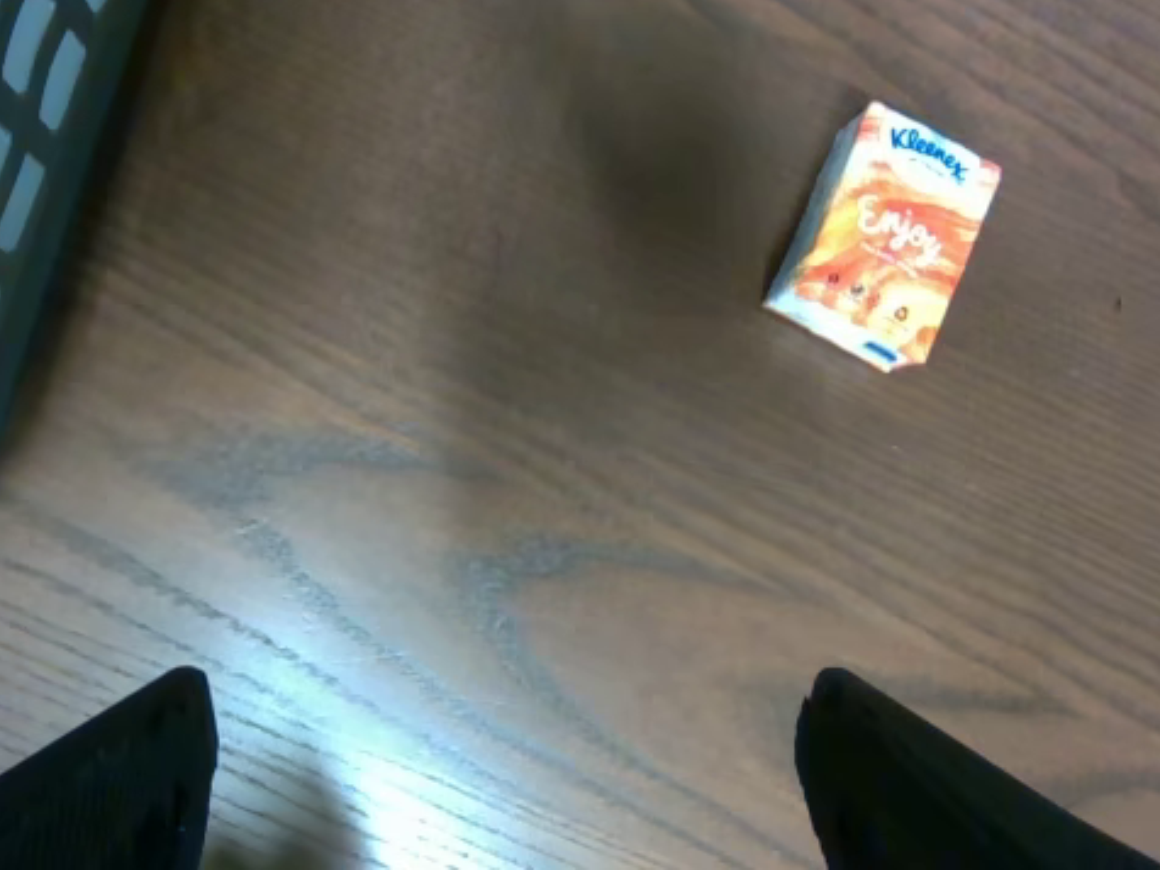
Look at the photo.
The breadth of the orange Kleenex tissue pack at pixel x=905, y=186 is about 2 inches.
